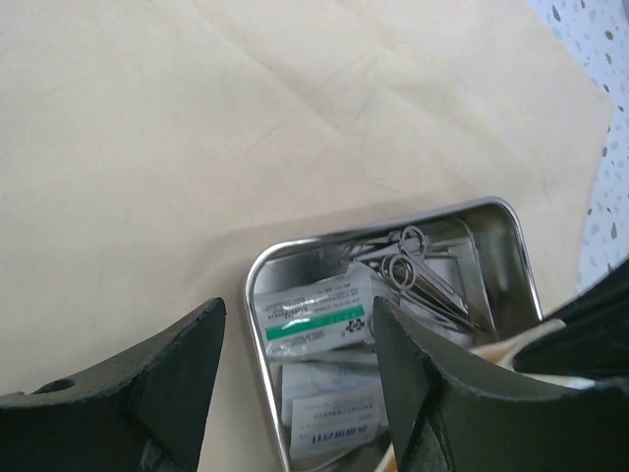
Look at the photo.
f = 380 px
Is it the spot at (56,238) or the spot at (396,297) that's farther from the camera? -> spot at (396,297)
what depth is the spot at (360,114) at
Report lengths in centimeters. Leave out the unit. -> 31.1
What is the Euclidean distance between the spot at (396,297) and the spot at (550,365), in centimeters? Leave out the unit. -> 13.7
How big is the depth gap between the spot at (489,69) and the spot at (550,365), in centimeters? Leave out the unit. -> 23.2
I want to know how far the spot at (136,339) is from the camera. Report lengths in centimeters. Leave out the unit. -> 21.7
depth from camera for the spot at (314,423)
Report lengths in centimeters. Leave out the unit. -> 24.0
